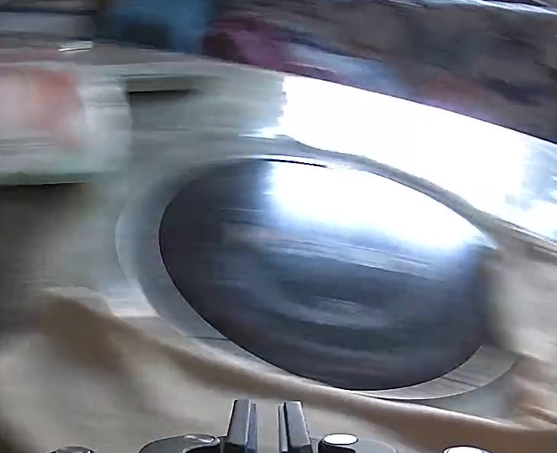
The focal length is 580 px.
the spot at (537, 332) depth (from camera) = 12.2 in
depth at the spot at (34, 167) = 12.6 in
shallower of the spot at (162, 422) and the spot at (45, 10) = the spot at (162, 422)
